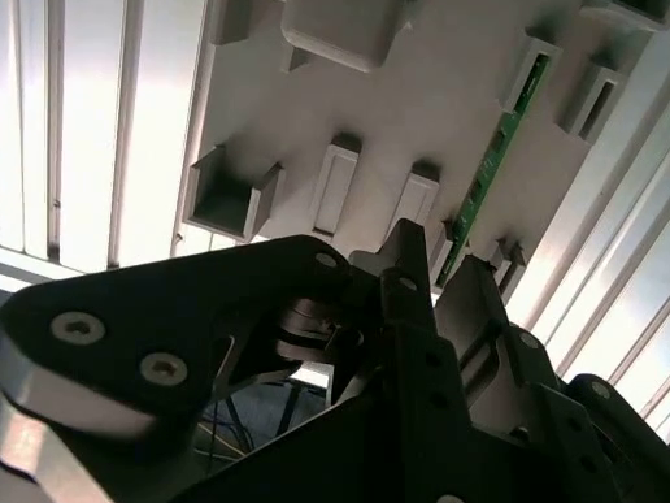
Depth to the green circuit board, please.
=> About 26.5 cm.
